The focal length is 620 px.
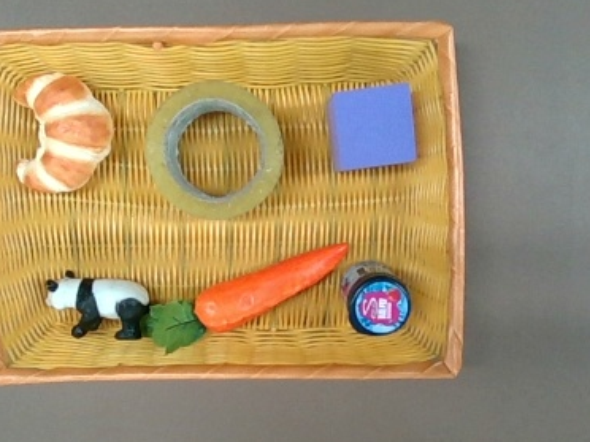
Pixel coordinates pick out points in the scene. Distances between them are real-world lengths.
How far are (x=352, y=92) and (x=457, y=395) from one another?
0.293 meters

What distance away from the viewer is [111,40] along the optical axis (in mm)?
483

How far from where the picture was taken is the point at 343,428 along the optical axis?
563mm

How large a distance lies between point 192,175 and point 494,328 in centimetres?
30.7

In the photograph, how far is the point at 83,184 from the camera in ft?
1.703

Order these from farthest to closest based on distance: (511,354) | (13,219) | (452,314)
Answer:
1. (511,354)
2. (13,219)
3. (452,314)

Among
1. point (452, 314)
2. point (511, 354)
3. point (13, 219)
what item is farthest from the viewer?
point (511, 354)

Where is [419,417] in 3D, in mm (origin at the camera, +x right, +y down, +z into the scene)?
(116, 184, 564)

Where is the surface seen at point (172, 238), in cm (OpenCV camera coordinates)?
(-11.0, 1.6, 54.7)

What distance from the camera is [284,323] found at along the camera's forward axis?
0.545 m

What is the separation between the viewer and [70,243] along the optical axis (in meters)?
0.544

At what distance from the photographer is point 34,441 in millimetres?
557

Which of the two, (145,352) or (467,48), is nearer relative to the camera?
(145,352)

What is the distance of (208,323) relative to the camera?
0.518m

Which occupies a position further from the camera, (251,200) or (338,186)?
(338,186)

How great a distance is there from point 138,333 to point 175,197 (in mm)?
124

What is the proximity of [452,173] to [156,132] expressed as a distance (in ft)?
0.777

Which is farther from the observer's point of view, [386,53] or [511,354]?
[511,354]

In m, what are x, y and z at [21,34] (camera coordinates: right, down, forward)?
(-0.212, -0.144, 0.480)

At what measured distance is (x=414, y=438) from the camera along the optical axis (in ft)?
1.854

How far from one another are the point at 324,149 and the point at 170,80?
144 mm

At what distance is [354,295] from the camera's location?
1.539ft

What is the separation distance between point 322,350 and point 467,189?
0.635ft
